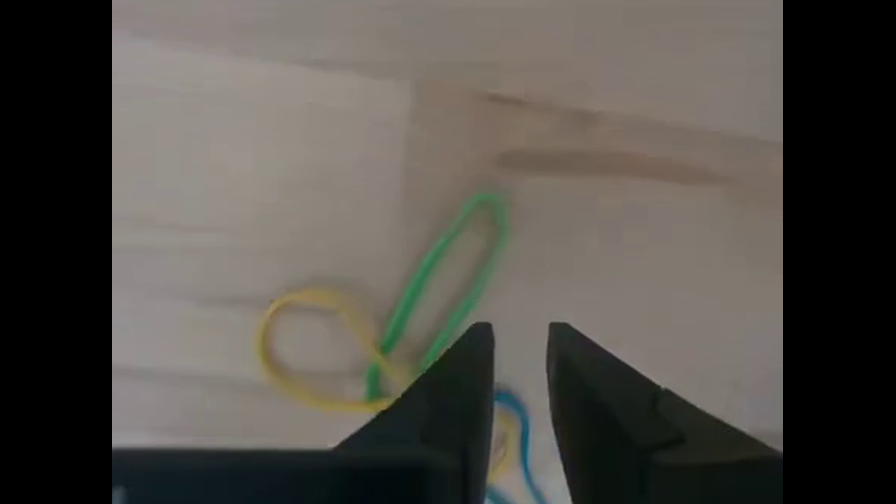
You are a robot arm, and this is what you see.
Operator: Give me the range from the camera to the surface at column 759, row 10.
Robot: Roughly 12.0 centimetres
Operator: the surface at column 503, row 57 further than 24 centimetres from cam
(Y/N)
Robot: N
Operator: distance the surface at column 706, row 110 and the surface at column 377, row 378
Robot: Roughly 12.1 centimetres
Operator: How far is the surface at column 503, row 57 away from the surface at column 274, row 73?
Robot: Roughly 5.7 centimetres
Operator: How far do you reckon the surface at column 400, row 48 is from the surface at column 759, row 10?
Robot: Roughly 9.0 centimetres
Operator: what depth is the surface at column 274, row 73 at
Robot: Roughly 12.5 centimetres
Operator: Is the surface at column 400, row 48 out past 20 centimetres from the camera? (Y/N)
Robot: N
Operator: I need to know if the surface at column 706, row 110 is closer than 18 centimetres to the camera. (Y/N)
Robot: Y
